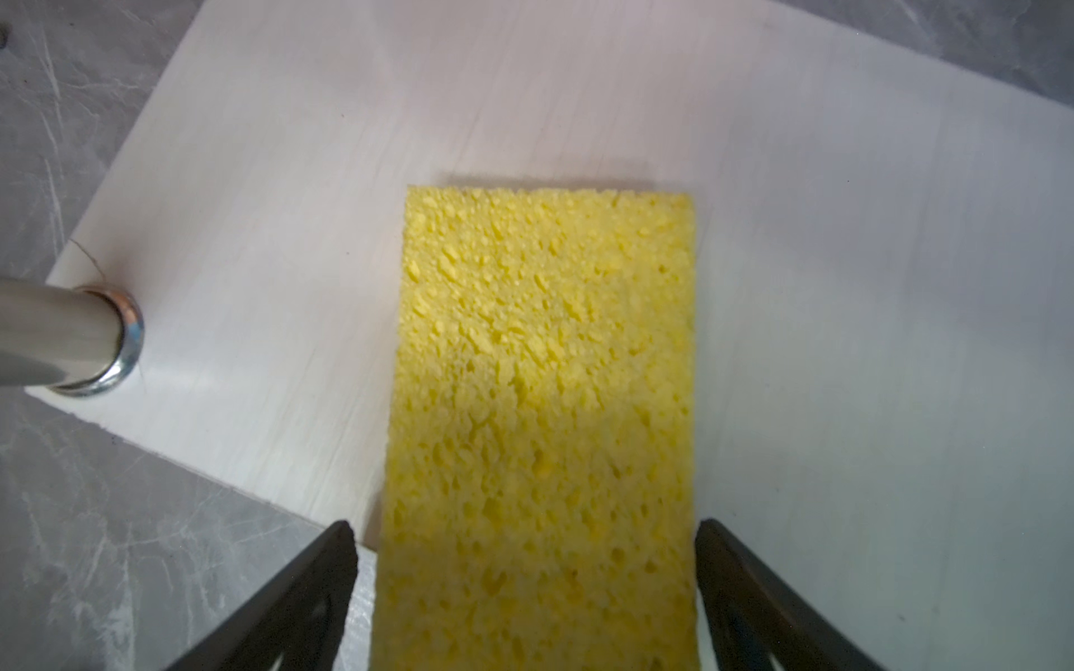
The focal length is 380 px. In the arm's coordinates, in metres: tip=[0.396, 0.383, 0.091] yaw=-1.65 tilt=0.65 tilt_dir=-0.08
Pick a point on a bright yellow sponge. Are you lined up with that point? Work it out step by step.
Bright yellow sponge: pixel (535, 567)
Spot straight below the gripper: (527, 542)
Offset right in the image ~ 0.002 m
Offset up in the image ~ -0.001 m
Image right, in the arm's axes = (cos(yaw), sin(yaw)) = (cos(-1.65), sin(-1.65)) = (-0.079, -0.997)
Image up, in the arm's axes = (-sin(yaw), cos(yaw)) = (0.997, -0.079)
Move = offset right * image right + offset up * image up = 0.002 * (-0.079, -0.997) + (-0.001) * (0.997, -0.079) = (-0.001, -0.002) m
New position = tip + move = (0.396, 0.383) + (-0.001, -0.002) = (0.395, 0.381) m
Distance to move = sqrt((-0.001)**2 + (-0.002)**2) = 0.002 m
Lined up (within 0.02 m)? 0.002 < 0.02, so yes
